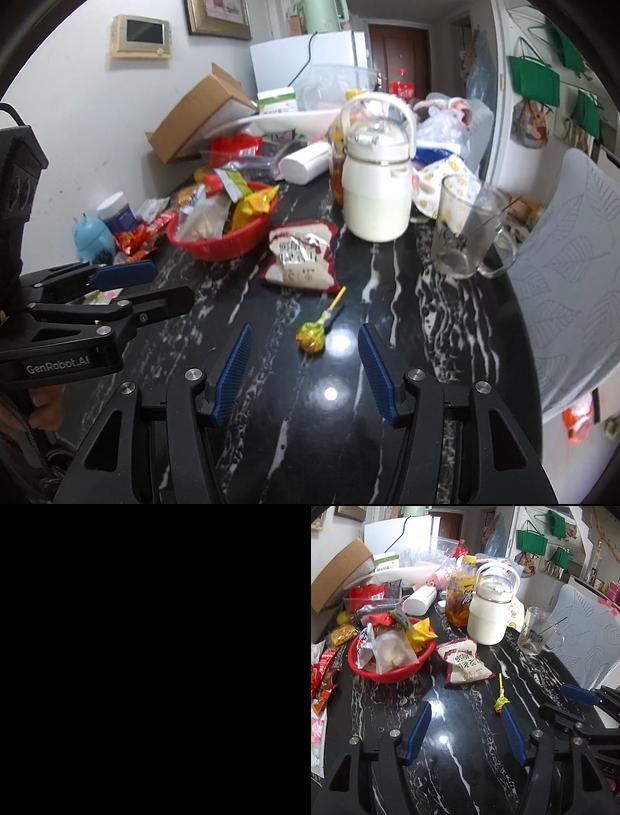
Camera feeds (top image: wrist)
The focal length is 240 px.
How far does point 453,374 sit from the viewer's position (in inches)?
7.09

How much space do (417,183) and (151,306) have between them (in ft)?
1.007

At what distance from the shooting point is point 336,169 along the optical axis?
36.1cm

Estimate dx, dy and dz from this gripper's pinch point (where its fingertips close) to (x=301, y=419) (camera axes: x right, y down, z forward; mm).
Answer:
(-4, 98, 46)

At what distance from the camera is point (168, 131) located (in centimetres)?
43.1

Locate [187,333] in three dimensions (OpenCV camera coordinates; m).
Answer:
(-0.140, 0.083, 0.253)

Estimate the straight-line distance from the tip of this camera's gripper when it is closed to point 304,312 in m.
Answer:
0.132

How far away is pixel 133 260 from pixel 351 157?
39.6 centimetres

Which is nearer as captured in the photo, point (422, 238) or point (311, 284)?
point (311, 284)

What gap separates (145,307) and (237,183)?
0.840ft

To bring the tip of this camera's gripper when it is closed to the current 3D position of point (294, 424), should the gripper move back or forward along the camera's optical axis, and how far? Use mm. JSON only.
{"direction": "forward", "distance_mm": 44}

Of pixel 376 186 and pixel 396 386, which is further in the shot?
pixel 376 186

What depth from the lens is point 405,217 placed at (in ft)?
0.974

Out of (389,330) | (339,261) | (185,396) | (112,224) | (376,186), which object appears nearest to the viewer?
(185,396)

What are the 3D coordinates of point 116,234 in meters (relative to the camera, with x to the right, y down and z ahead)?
(-0.409, -0.065, 0.397)

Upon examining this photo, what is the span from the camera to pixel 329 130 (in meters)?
0.331

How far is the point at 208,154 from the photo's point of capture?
0.502 meters

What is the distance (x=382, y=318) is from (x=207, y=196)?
29.0cm

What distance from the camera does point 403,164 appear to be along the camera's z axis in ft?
0.809

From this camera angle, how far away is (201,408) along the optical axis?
0.209 feet

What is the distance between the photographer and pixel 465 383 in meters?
0.170

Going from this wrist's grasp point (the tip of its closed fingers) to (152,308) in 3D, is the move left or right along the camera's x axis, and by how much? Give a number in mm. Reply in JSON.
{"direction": "left", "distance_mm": 81}

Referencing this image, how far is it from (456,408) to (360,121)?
0.304m

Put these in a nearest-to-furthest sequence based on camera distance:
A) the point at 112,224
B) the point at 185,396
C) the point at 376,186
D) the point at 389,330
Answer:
the point at 185,396 < the point at 389,330 < the point at 376,186 < the point at 112,224

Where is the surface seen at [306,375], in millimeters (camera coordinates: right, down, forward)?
(1, 104, 207)

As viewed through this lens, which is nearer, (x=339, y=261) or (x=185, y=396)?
(x=185, y=396)

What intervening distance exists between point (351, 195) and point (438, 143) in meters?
0.304
